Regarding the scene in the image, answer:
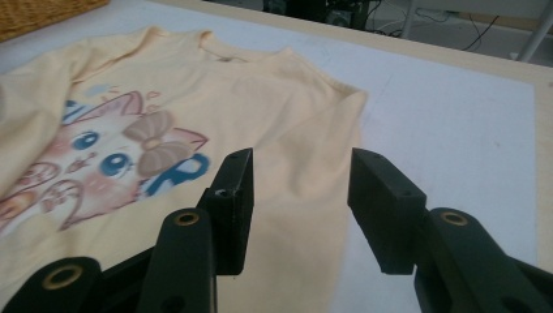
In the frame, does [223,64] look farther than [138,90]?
Yes

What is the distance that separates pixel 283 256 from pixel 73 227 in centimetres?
13.6

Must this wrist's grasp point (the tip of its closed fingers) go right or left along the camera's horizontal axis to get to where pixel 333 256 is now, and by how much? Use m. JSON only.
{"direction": "right", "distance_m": 0.023}

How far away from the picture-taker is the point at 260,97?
27.3 cm

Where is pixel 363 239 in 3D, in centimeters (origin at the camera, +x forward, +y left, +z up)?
(16.4, -5.0, -4.8)

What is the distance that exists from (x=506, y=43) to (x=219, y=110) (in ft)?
7.049

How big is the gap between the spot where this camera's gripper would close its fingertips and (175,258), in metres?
0.065

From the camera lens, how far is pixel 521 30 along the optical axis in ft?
5.969

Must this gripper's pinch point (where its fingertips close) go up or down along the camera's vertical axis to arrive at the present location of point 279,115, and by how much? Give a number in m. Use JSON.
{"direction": "up", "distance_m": 0.043}

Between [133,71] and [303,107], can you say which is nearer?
[303,107]

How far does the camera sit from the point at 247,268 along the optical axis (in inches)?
6.22

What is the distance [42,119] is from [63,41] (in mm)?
197

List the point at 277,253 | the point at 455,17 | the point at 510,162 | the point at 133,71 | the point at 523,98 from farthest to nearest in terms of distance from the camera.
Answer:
the point at 455,17 → the point at 133,71 → the point at 523,98 → the point at 510,162 → the point at 277,253

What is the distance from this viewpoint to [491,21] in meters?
1.844

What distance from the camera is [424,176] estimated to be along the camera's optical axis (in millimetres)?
201

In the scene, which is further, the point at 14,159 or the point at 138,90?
the point at 138,90

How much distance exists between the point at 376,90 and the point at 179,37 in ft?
0.894

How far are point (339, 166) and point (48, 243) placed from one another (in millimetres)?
195

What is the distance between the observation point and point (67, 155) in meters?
0.228

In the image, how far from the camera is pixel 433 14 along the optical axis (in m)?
2.013

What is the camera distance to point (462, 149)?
0.717 ft

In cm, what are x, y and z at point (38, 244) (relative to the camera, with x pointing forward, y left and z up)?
(17.3, 14.6, -5.5)

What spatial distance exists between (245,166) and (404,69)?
27.8cm

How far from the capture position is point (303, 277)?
15.0 centimetres

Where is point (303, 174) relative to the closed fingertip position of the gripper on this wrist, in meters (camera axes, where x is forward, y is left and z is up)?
(0.091, -0.011, -0.006)

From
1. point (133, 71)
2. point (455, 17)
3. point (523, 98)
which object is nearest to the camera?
point (523, 98)

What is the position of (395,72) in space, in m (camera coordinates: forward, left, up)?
(0.301, -0.128, 0.089)
